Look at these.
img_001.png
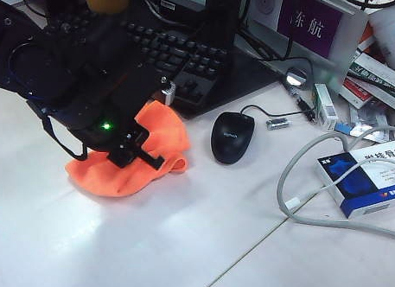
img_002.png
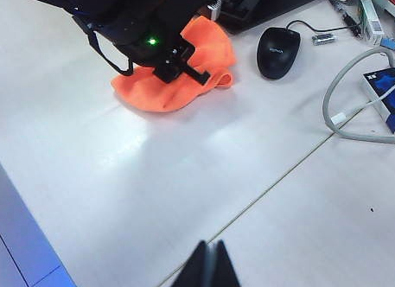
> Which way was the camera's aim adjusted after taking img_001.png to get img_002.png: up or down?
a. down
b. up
a.
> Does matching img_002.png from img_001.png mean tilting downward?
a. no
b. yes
b.
